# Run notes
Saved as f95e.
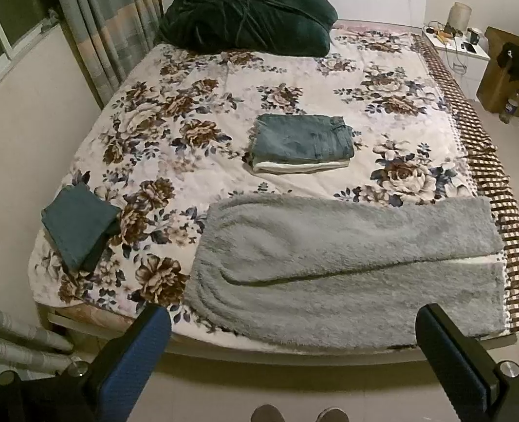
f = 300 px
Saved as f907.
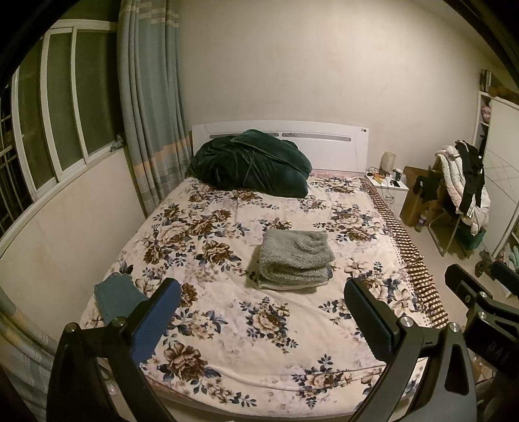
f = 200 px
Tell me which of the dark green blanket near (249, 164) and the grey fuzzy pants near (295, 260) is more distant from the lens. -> the dark green blanket
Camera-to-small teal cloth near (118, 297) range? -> 51.2 cm
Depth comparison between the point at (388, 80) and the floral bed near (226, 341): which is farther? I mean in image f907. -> the point at (388, 80)
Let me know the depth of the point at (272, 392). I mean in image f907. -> 36.9 cm
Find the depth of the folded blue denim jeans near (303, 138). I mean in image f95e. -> 73.7 cm
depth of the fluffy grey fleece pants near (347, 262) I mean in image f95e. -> 57.3 cm
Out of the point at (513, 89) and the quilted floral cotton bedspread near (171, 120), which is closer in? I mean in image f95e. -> the quilted floral cotton bedspread near (171, 120)
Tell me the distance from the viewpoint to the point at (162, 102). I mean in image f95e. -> 97.1 cm
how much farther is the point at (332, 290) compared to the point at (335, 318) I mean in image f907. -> 8.9 cm
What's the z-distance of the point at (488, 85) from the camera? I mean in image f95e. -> 131.8 cm
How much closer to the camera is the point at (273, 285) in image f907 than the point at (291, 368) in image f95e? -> 19.3 cm
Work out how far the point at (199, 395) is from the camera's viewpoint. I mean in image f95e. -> 79.9 cm
